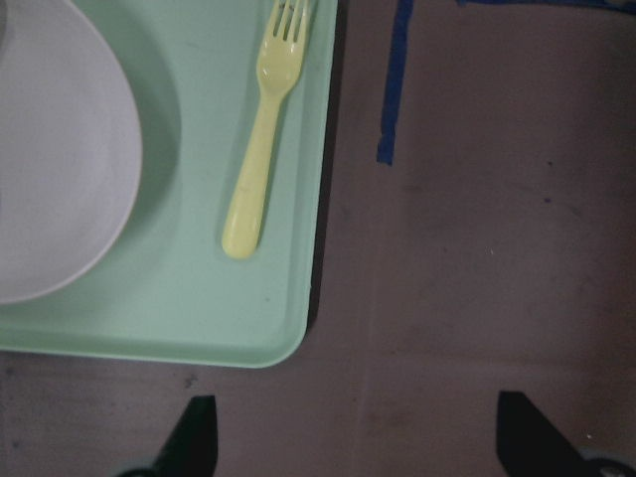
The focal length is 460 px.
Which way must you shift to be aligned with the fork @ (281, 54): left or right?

The answer is left.

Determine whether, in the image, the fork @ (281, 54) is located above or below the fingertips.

The fork @ (281, 54) appears above the fingertips in the image.

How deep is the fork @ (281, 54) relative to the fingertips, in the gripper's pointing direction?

It's 130 millimetres.

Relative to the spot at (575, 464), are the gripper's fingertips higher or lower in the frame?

The gripper's fingertips are higher in the frame.

